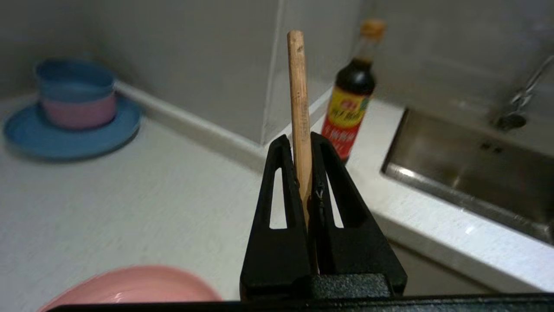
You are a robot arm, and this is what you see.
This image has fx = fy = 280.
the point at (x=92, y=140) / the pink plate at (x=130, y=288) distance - 264 millimeters.
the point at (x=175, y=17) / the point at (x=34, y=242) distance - 342 millimeters.
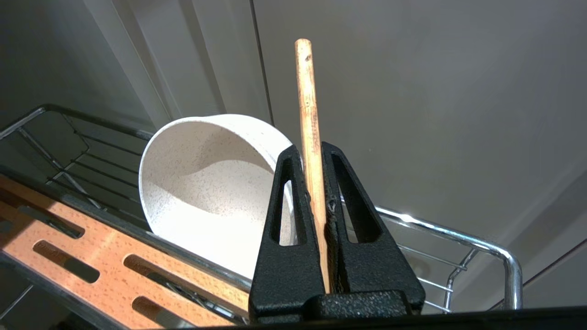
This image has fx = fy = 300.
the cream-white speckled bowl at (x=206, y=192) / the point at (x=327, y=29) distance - 164 millimeters.
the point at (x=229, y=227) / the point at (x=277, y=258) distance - 169 millimeters.
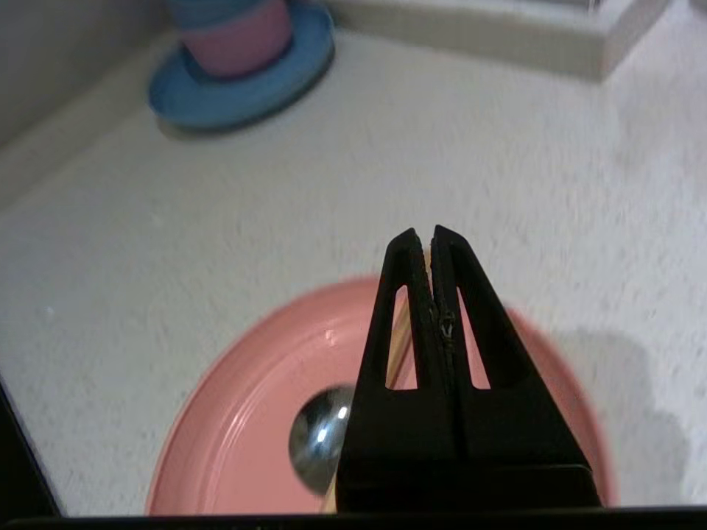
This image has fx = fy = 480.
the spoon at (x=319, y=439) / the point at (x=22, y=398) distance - 218 millimeters.
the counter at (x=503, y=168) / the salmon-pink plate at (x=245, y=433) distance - 218 millimeters.
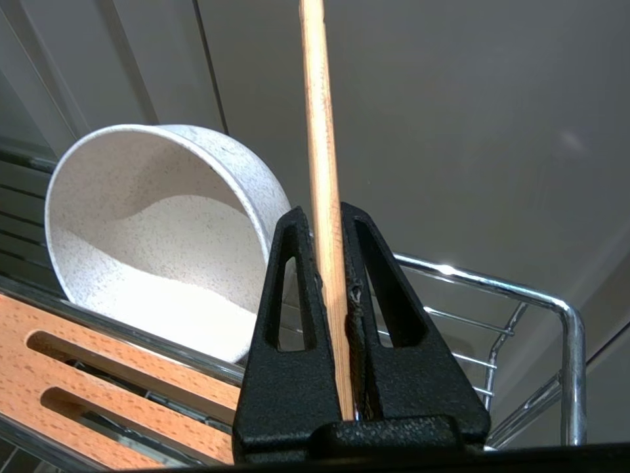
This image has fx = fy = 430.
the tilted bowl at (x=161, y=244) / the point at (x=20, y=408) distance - 107 millimeters.
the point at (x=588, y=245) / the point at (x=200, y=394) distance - 264 millimeters.
